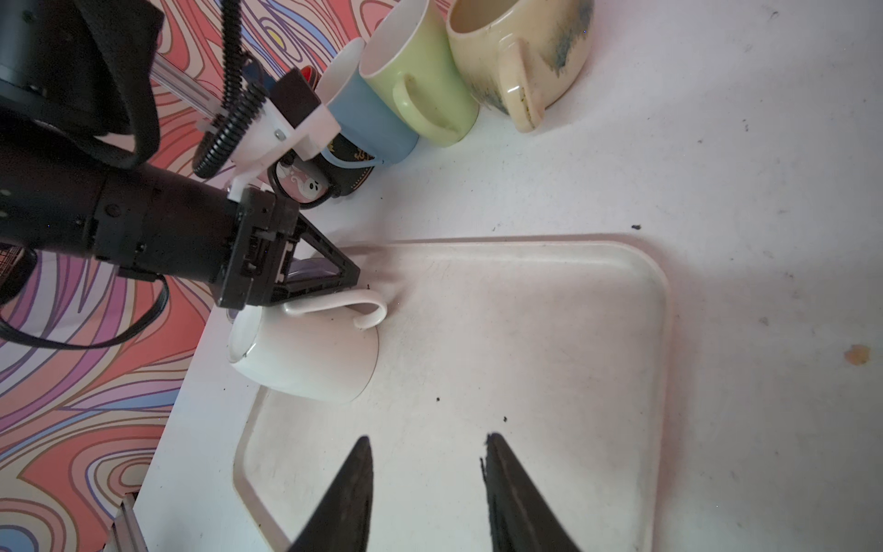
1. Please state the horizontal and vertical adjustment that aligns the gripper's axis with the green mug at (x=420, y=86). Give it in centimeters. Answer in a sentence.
To line the gripper up with the green mug at (x=420, y=86) in its own frame, it should move 0.1 cm to the right and 10.3 cm up.
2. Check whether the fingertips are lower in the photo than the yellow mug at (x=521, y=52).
Yes.
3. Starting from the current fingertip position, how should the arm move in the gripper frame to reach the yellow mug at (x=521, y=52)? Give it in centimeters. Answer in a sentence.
Your fingertips get to the yellow mug at (x=521, y=52) if you move the hand 6.5 cm to the right, 11.8 cm up and 17.2 cm forward.
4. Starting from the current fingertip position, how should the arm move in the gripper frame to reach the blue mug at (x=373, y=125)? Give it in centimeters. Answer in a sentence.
Your fingertips get to the blue mug at (x=373, y=125) if you move the hand 4.9 cm to the left, 7.3 cm up and 29.7 cm forward.
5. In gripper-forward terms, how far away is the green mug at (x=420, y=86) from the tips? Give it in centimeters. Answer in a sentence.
Moving straight along its axis, the tool tip reaches the level of the green mug at (x=420, y=86) after 23.6 cm.
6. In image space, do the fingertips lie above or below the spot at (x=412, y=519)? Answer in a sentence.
The fingertips appear above the spot at (x=412, y=519) in the image.
